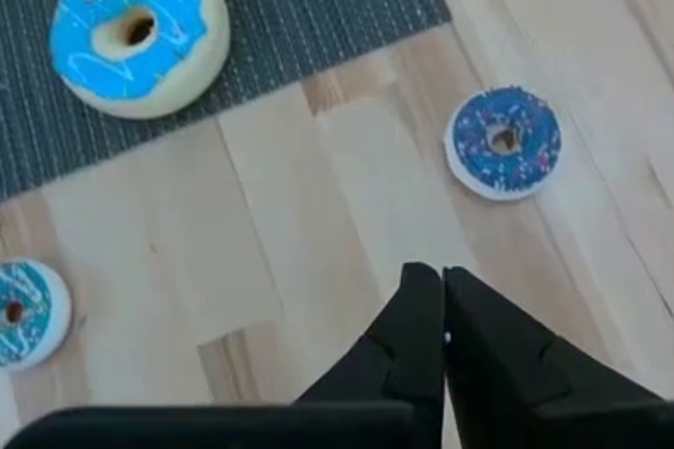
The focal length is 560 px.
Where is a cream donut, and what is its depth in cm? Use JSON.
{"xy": [140, 23], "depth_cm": 26.3}
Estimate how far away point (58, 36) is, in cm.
25.1
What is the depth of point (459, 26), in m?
0.26
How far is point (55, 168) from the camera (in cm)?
27.2
